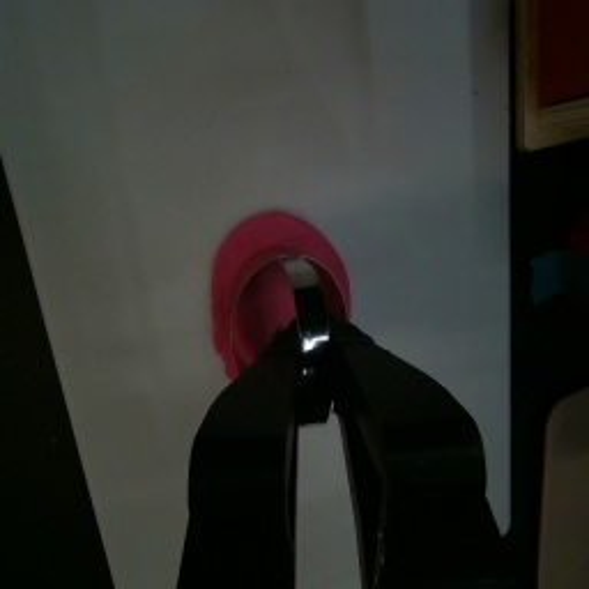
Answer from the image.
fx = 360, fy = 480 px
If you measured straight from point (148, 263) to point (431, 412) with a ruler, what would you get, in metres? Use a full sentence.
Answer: The 3D distance between point (148, 263) and point (431, 412) comes to 0.164 m.
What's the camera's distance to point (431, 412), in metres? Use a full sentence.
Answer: Seen from the camera, point (431, 412) lies at a depth of 0.077 m.
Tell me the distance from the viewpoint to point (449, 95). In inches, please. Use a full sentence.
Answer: From where the picture was taken, point (449, 95) is about 8.4 in away.
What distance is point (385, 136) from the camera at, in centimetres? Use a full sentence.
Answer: The camera is separated from point (385, 136) by 21.1 cm.
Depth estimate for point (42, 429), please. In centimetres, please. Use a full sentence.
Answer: From the lens, point (42, 429) is about 20.2 cm away.
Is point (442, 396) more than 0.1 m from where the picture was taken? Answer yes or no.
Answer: no
